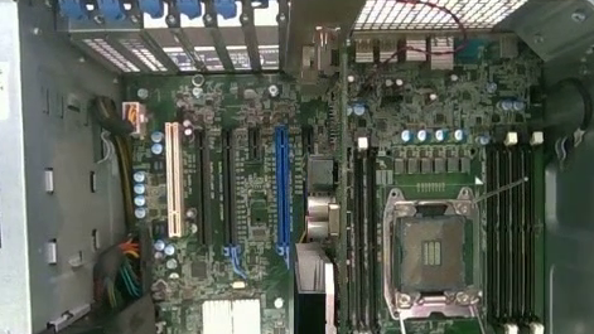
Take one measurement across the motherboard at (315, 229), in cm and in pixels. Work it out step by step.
Real size ≈ 30.9 cm
Edge pixels: (148, 233), (542, 224)
Apparent size = √((542 − 148)² + (233 − 224)²) = 394 px
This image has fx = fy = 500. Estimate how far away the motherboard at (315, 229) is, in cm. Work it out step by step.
Distance = focal length × real size / apparent size = 500 × 30.9 / 394 = 39.2 cm
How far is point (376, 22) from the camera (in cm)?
32.9
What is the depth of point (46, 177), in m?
0.260
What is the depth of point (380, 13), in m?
0.314
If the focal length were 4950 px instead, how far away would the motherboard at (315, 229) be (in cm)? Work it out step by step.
Distance = focal length × real size / apparent size = 4950 × 30.9 / 394 = 388.2 cm
